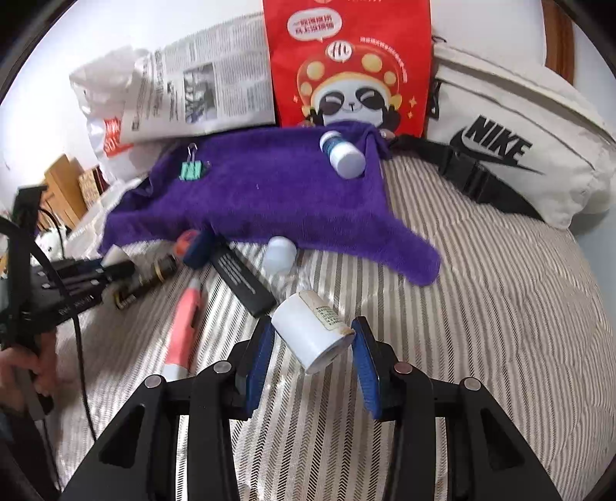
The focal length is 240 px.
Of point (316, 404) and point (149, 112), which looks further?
point (149, 112)

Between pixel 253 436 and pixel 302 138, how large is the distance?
13.68 inches

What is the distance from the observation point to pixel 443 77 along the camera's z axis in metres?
0.216

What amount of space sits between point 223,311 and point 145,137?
325mm

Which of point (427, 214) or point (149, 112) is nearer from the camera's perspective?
point (427, 214)

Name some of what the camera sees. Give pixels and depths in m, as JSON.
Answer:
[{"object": "small white-capped vial", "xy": [281, 254], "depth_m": 0.170}, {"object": "white pill bottle", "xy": [312, 333], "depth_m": 0.096}, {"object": "black bar", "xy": [241, 280], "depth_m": 0.171}]

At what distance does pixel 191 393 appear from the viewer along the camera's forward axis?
5.7 cm

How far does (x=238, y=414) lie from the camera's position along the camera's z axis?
6.0 centimetres

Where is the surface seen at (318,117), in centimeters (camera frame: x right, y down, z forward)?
(0.7, -21.4, 30.4)

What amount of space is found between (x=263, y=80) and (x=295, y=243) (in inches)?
10.74

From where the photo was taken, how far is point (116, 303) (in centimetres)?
16.6

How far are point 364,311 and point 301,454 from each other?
103 millimetres

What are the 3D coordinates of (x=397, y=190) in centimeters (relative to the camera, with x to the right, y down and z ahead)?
(9.6, -8.0, 24.8)

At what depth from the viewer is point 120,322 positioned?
16.1 centimetres

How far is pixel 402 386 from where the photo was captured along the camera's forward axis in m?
0.066

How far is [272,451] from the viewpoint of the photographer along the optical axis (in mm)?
100

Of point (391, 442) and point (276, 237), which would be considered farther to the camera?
point (276, 237)

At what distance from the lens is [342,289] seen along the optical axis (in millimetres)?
170
